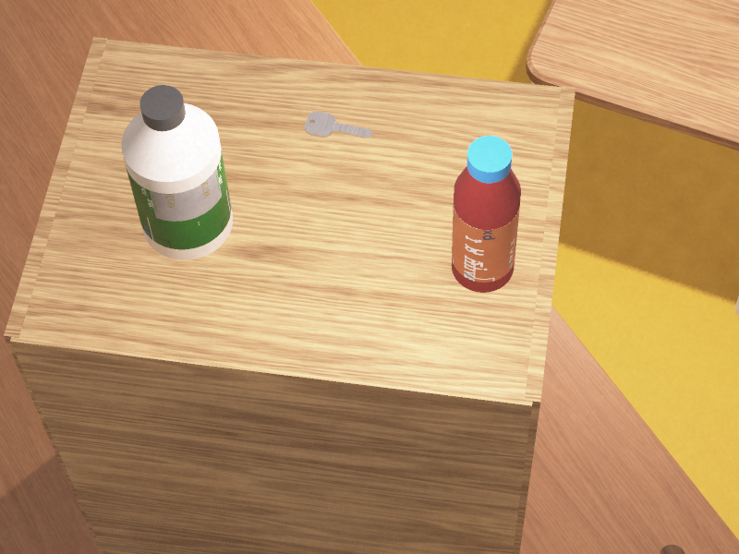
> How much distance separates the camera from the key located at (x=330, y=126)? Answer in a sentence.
Seen from the camera, the key located at (x=330, y=126) lies at a depth of 1.31 meters.
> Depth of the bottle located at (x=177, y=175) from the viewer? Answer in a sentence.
The bottle located at (x=177, y=175) has a depth from the camera of 1.16 meters.
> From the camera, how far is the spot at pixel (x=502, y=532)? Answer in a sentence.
The distance between the lens and the spot at pixel (x=502, y=532) is 1.39 meters.
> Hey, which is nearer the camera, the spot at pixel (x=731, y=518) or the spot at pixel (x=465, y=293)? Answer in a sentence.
For the spot at pixel (x=731, y=518) versus the spot at pixel (x=465, y=293), closer to the camera is the spot at pixel (x=465, y=293).
